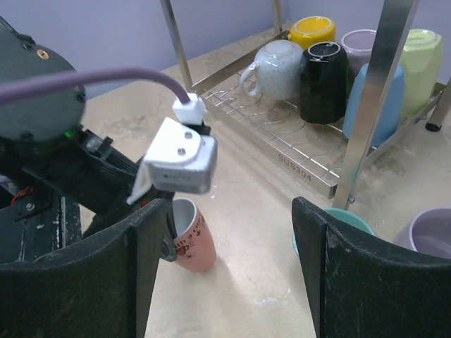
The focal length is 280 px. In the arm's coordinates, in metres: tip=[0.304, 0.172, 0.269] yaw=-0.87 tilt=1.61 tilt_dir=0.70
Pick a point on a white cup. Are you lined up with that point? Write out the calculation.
White cup: at (276, 65)
Spot straight below the gripper: (267, 320)
Offset right in the picture ~ 0.058 m
Offset up in the picture ~ 0.368 m
Picture right, in the arm's axes = (cos(yaw), sin(yaw)) = (cos(-0.87), sin(-0.87)) = (0.645, -0.764)
Picture up, in the arm's axes = (-sin(yaw), cos(yaw)) = (0.764, 0.645)
Move = offset right * picture right + offset up * picture up = 0.058 * (0.645, -0.764) + 0.368 * (0.764, 0.645) = (0.319, 0.193) m
Target = tip + move = (0.304, 0.172) + (0.319, 0.193) = (0.623, 0.365) m
Length of the move = sqrt(0.319**2 + 0.193**2) = 0.373 m
Lined up (within 0.02 m)? 0.373 >= 0.02, so no
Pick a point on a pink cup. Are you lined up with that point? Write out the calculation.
Pink cup: at (194, 244)
Spot straight below the gripper: (267, 320)
Offset right in the picture ~ -0.071 m
Offset up in the picture ~ 0.061 m
Picture right, in the arm's axes = (cos(yaw), sin(yaw)) = (cos(-0.87), sin(-0.87)) = (0.645, -0.764)
Picture up, in the arm's axes = (-sin(yaw), cos(yaw)) = (0.764, 0.645)
Move = offset right * picture right + offset up * picture up = -0.071 * (0.645, -0.764) + 0.061 * (0.764, 0.645) = (0.001, 0.094) m
Target = tip + move = (0.304, 0.172) + (0.001, 0.094) = (0.305, 0.266) m
Length of the move = sqrt(0.001**2 + 0.094**2) = 0.094 m
Lined up (within 0.02 m)? 0.094 >= 0.02, so no
